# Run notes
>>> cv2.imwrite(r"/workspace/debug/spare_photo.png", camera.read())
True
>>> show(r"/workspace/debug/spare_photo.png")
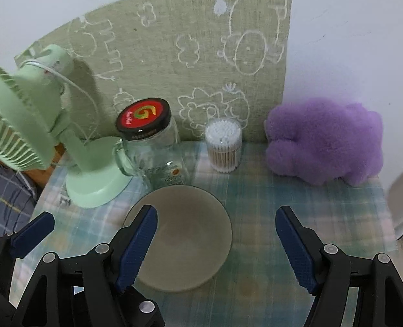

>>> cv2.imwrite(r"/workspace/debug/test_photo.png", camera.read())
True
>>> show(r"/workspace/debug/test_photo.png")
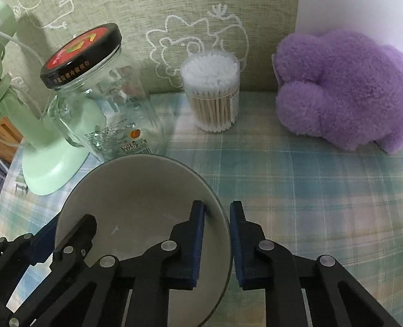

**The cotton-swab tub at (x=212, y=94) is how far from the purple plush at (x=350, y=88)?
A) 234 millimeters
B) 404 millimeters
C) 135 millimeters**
C

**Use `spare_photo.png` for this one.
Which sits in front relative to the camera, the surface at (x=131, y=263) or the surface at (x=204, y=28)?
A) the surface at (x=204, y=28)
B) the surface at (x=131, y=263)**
B

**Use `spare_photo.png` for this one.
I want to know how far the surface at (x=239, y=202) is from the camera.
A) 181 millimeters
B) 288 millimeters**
B

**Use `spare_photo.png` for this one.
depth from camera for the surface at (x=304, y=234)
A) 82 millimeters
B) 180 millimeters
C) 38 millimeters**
A

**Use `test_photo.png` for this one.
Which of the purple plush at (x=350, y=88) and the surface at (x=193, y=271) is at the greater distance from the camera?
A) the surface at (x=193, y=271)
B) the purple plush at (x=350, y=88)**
B

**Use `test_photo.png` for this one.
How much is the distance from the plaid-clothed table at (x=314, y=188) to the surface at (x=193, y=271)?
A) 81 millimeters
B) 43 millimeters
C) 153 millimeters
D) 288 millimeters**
C

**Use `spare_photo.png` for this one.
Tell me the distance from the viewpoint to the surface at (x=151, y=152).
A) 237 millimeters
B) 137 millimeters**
A

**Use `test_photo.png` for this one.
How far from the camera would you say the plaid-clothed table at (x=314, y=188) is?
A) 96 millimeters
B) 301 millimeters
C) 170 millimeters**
C

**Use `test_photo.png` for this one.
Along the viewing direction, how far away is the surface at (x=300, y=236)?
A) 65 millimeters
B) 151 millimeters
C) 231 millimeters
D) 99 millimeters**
B

